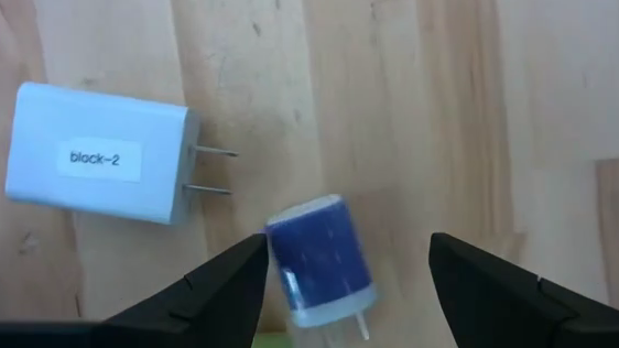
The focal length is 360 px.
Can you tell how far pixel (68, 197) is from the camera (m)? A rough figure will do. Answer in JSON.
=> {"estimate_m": 0.10}
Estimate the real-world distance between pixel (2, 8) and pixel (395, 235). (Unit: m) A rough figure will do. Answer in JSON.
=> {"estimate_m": 0.15}
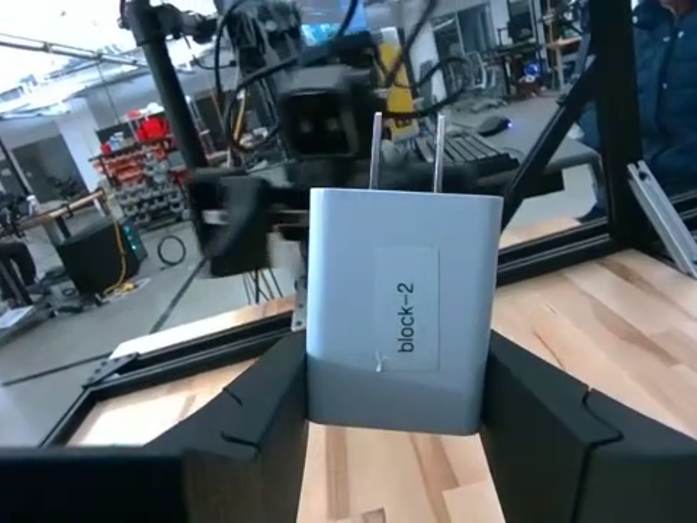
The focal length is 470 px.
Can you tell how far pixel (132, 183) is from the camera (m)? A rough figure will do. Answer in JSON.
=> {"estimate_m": 5.05}
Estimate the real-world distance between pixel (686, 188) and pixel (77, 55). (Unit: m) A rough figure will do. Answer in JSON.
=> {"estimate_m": 5.34}
